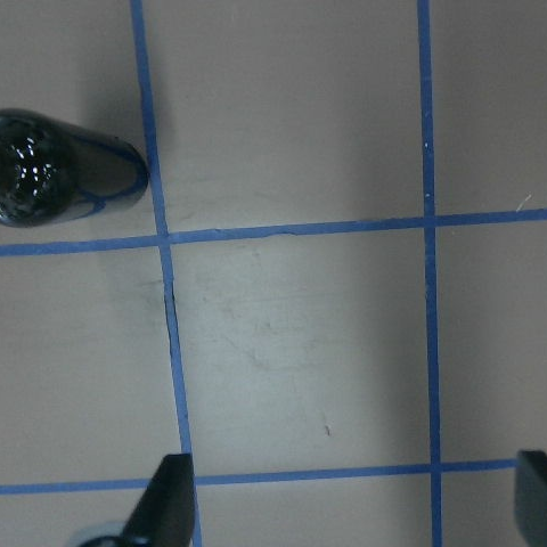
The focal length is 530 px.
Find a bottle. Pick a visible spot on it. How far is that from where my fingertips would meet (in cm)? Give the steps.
Where the fingertips would meet: at (350, 465), depth ≈ 16.0 cm
Bottle: at (26, 168), depth ≈ 30.0 cm
Ahead = object depth − fingertip depth = 30.0 − 16.0 = 14.0 cm
Right of the fingertips ≈ -17.3 cm
Down from the fingertips ≈ -11.9 cm
Distance = √(ahead² + right² + down²) = √(14.0² + (-17.3)² + (-11.9)²) = 25.2 cm
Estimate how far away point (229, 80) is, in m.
0.450
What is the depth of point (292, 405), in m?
0.501
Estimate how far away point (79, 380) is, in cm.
49.8
